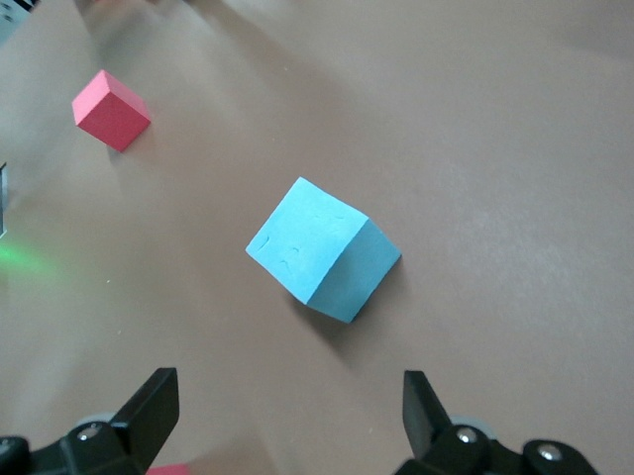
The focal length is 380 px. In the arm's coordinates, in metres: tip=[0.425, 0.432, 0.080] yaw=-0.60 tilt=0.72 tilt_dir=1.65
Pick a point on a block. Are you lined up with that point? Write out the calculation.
Block: pixel (318, 244)
Going straight down, the gripper lands at: (369, 387)
Error right in the image: about -0.002 m
Error up in the image: about 0.074 m
Image right, in the arm's axes = (cos(yaw), sin(yaw)) = (cos(-0.60), sin(-0.60)) = (0.825, -0.565)
Image up, in the arm's axes = (-sin(yaw), cos(yaw)) = (0.565, 0.825)
Move = error right * image right + error up * image up = -0.002 * (0.825, -0.565) + 0.074 * (0.565, 0.825) = (0.040, 0.062) m
New position = tip + move = (0.425, 0.432) + (0.040, 0.062) = (0.465, 0.494) m
Distance to move = sqrt(0.040^2 + 0.062^2) = 0.074 m
Lined up (within 0.02 m)? 0.074 >= 0.02, so no
